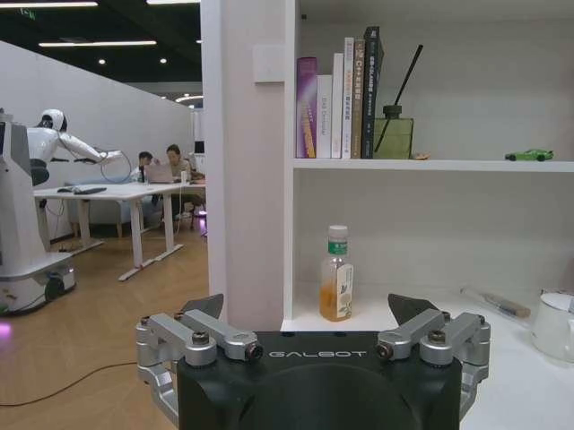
Q: Tell me which of the spot at pixel (30, 189) and the bottle located at (336, 275) sits nearer to the lens.
A: The bottle located at (336, 275)
Q: If you measured straight from the spot at pixel (526, 32) to the bottle located at (336, 275) with a ruler, what would you get in centimeters? A rough figure will do.
A: Approx. 73 centimeters
Q: The spot at pixel (534, 391) — depth in centimeters? A rough figure will do.
A: Approx. 52 centimeters
Q: Camera-to-spot at pixel (354, 67) range in centimeters? A rough figure will do.
A: Approx. 70 centimeters
Q: Give the 3D distance separating the spot at pixel (106, 95) and the spot at pixel (534, 391). I need it in centimeters. A rough figure will do.
A: Approx. 554 centimeters
Q: What's the distance from my viewpoint to the spot at pixel (526, 32) in centimeters? A rough figure will do.
A: Approx. 82 centimeters
